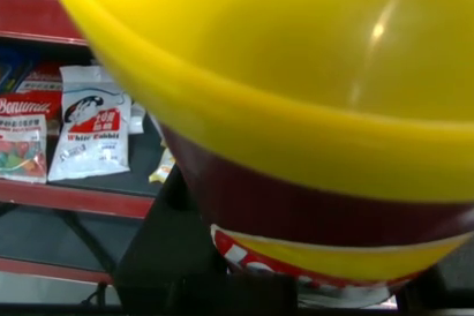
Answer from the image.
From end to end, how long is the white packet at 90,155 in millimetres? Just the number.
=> 209
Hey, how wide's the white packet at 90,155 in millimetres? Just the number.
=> 114
